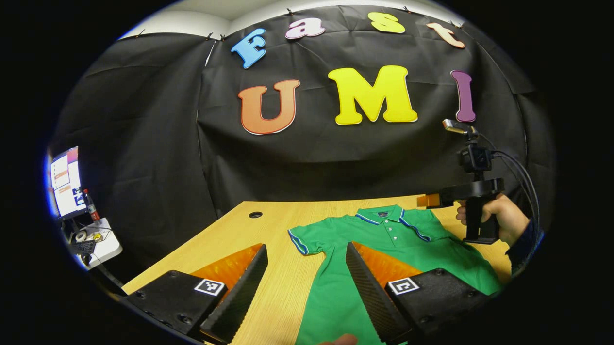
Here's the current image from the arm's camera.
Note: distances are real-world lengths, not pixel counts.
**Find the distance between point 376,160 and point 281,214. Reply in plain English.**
A straight line from point 376,160 to point 281,214 would be 15.7 inches long.

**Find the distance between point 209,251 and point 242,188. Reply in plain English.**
A straight line from point 209,251 to point 242,188 would be 16.7 inches long.

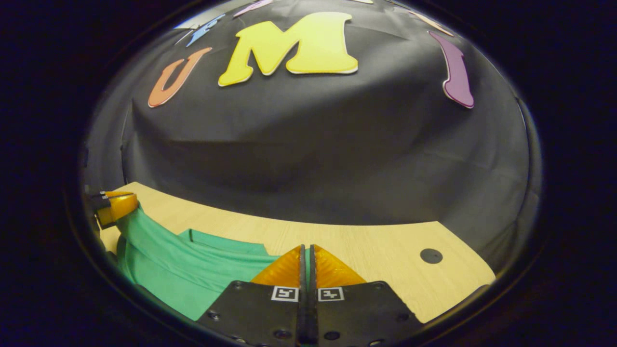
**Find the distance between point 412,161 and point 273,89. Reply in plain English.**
A straight line from point 412,161 to point 273,89 would be 13.0 inches long.

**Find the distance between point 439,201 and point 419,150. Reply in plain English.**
A straight line from point 439,201 to point 419,150 would be 6.7 inches long.

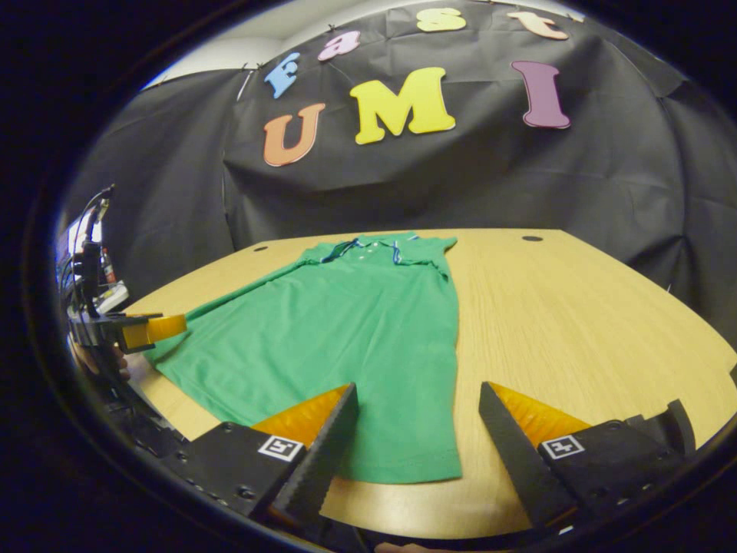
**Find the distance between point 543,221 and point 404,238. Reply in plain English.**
A straight line from point 543,221 to point 404,238 would be 17.1 inches long.

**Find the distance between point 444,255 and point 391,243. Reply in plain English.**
A straight line from point 444,255 to point 391,243 would be 5.9 inches long.

